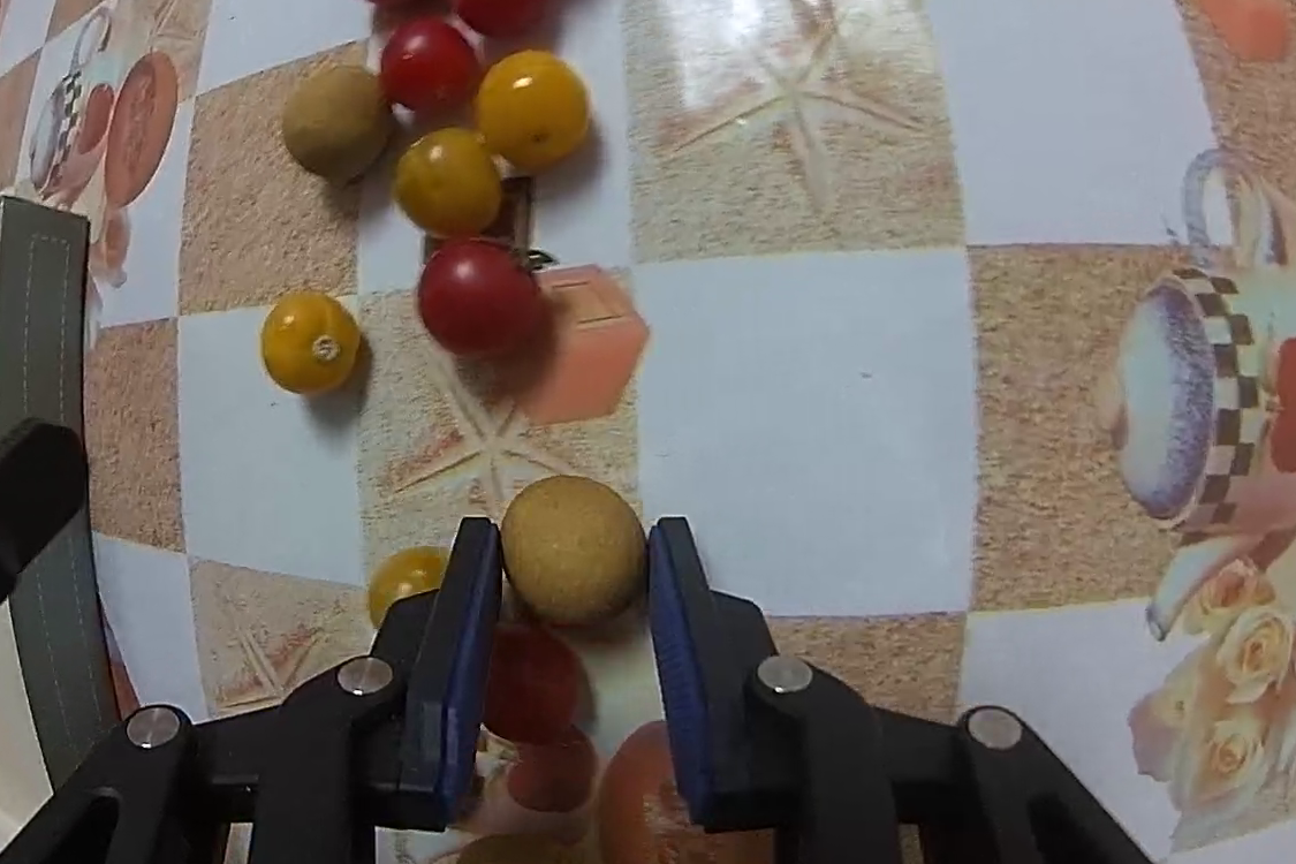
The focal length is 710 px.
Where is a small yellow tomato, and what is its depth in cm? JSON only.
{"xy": [309, 334], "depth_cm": 13.8}
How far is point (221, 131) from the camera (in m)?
0.172
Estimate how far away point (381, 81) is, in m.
0.137
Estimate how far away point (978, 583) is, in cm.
10.8
